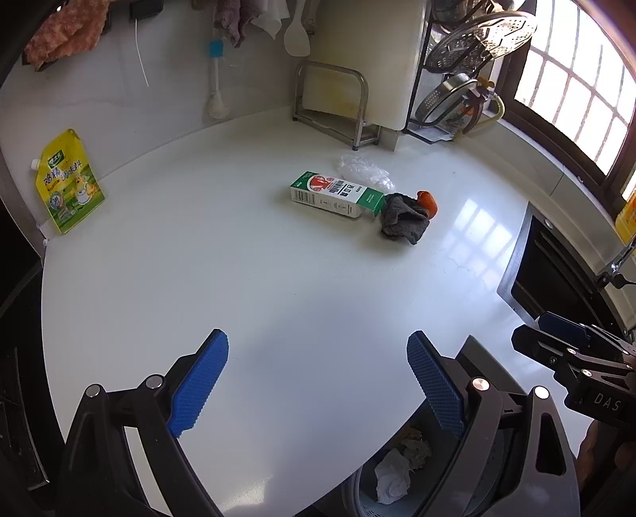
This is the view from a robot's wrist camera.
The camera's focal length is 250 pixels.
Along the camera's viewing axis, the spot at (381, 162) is 0.444 m out.
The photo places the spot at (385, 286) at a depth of 0.271 m.
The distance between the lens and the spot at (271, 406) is 0.186 m.
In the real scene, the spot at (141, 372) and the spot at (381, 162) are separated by 0.511 m, point to point.
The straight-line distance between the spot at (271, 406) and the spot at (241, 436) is 0.041 m.
